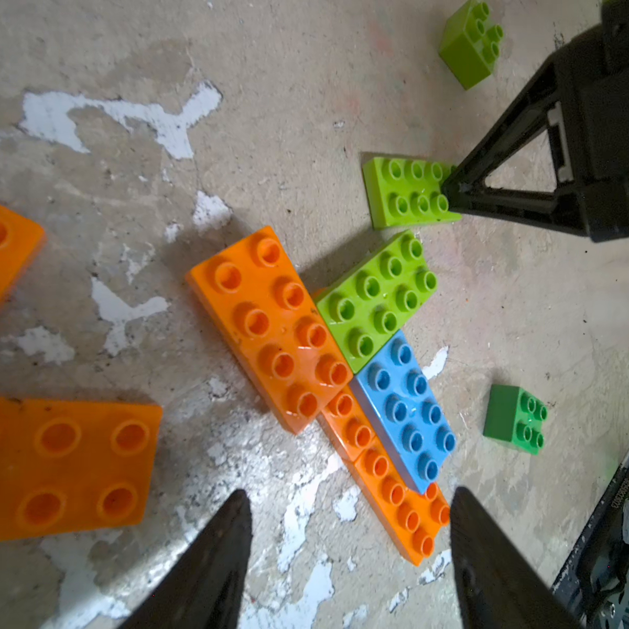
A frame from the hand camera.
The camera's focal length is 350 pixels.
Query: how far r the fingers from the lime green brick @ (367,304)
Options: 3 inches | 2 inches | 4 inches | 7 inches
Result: 3 inches
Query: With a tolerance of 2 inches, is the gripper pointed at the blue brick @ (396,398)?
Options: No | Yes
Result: Yes
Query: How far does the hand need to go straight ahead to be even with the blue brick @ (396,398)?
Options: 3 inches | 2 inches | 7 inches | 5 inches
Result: 2 inches
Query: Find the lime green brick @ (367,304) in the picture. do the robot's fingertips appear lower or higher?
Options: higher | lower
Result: lower
